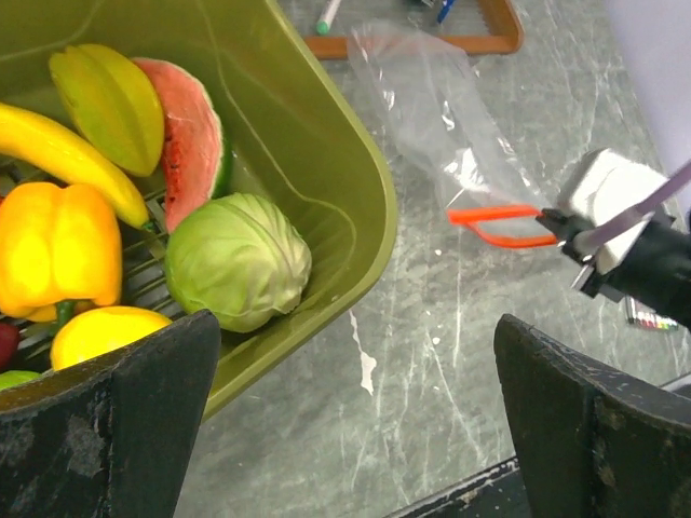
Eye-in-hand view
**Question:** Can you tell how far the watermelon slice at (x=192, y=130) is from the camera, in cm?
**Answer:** That's 36.7 cm.

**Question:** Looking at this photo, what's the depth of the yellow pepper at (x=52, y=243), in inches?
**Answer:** The camera is 10.9 in from the yellow pepper at (x=52, y=243).

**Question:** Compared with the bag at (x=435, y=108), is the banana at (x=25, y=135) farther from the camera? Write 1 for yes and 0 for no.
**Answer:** 0

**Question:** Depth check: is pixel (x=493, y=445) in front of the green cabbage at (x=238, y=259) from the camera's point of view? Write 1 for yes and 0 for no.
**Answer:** 0

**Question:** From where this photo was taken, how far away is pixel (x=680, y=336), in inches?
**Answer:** Roughly 24.6 in.

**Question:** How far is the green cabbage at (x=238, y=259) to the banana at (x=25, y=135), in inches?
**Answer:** Close to 6.5 in.

